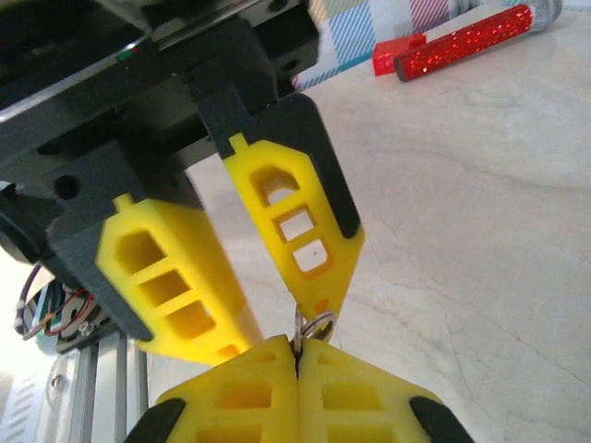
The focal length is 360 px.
1. How long would a straight line from the key at (316, 323) to point (339, 271) be?
1.6 cm
2. How far is it from point (536, 337) over to point (242, 244)?
26.7 cm
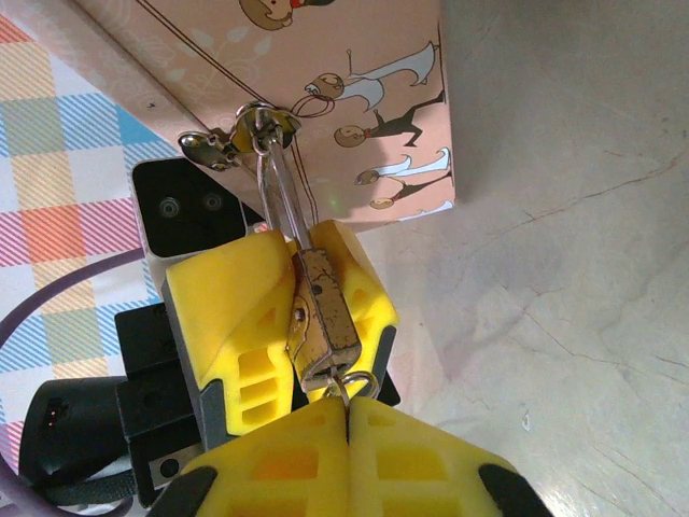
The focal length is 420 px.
3. How long would a straight line from the pink tin at (355, 43) to the padlock at (323, 312) be?
6.5 cm
4. How far is it from point (642, 100) over to point (544, 181)?
4.6 cm
